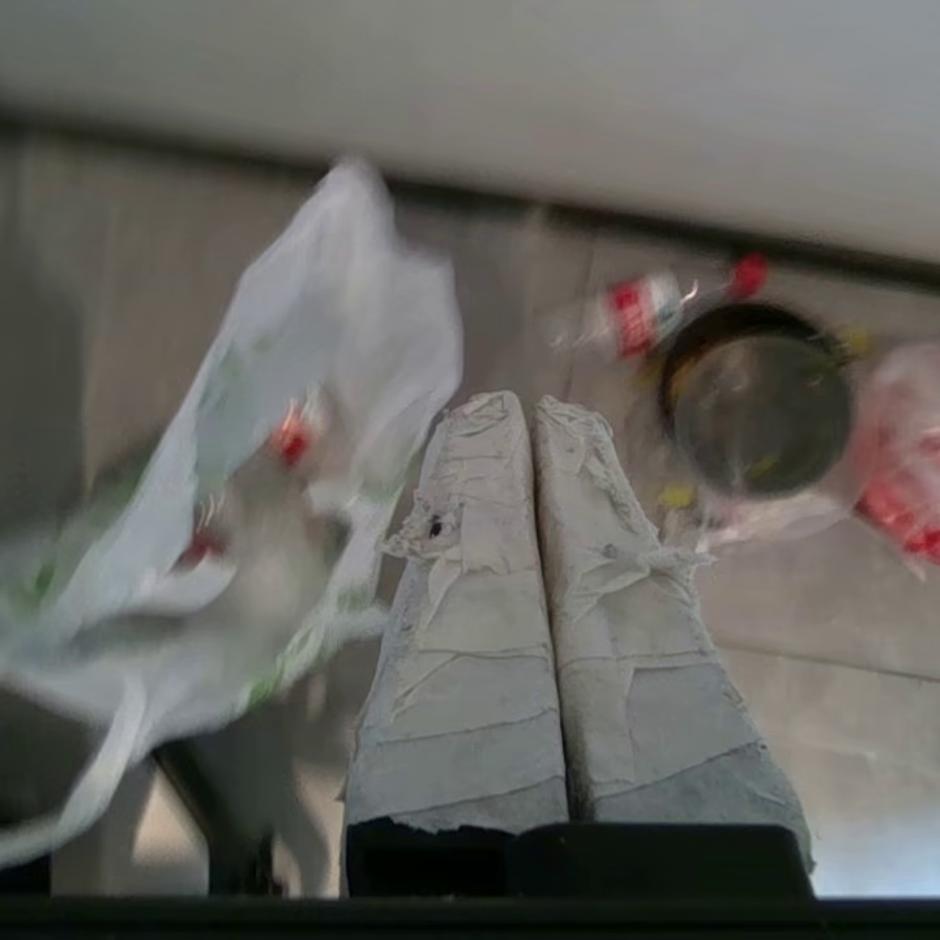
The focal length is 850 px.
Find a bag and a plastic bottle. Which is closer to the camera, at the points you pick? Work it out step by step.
Bag: pixel (46, 631), depth ≈ 43.0 cm
Plastic bottle: pixel (637, 311), depth ≈ 73.5 cm
Compare the depths: 43.0 < 73.5
Answer: bag
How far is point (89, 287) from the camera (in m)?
0.787
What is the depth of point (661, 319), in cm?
73.9
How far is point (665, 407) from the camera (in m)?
0.739
